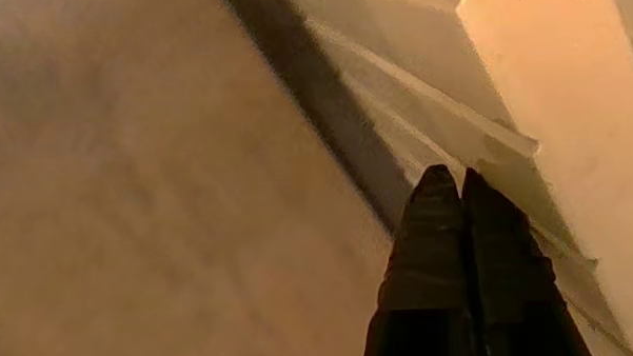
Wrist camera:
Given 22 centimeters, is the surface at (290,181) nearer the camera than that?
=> No
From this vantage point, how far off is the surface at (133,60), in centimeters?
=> Around 47.5 centimeters
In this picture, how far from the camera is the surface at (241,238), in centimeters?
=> Around 53.1 centimeters
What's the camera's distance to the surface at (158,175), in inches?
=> Around 19.8 inches
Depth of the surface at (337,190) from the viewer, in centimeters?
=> Around 53.9 centimeters
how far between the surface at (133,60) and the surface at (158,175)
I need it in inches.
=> Around 3.2 inches
